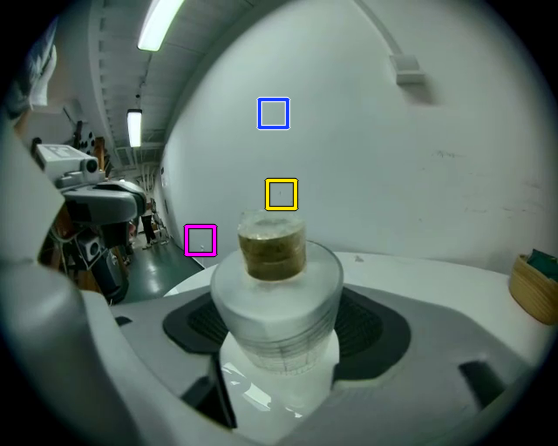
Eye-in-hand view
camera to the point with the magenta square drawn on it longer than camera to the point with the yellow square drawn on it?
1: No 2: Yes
2: Yes
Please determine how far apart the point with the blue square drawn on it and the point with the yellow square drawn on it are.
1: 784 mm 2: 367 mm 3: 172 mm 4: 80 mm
2: 367 mm
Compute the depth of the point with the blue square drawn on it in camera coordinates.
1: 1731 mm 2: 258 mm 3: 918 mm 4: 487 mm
4: 487 mm
